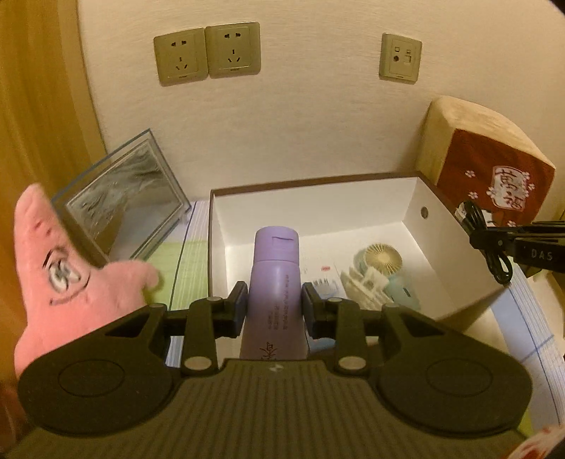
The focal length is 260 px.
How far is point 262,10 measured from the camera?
1.022ft

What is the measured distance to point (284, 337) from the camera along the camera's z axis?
0.118 meters

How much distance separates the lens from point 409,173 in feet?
1.310

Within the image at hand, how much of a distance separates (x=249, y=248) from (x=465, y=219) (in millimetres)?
325

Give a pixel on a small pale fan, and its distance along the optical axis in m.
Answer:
(383, 258), 0.368 m

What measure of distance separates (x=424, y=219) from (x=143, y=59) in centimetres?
54.9

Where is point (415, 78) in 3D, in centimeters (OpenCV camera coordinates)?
(26.8, -27.9, 39.7)

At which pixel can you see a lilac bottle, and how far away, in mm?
(275, 282), 137 mm

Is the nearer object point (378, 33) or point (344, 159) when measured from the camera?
point (378, 33)

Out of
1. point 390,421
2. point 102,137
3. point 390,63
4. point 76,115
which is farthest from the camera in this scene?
point 102,137

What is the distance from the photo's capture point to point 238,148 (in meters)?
0.474

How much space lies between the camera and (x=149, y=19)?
28.8 centimetres

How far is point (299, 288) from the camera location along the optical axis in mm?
141

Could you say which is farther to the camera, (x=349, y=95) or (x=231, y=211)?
(x=349, y=95)

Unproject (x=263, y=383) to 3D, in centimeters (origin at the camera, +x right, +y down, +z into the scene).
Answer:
(-0.3, 3.7, 5.3)

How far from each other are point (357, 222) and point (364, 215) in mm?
19

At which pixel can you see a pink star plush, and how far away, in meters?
(67, 279), 0.206 meters

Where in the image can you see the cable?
(495, 263)

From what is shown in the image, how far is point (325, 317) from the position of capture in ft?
0.328

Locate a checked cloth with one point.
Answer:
[530, 318]

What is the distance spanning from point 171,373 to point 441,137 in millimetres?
462

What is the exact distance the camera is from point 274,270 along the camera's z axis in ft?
0.467
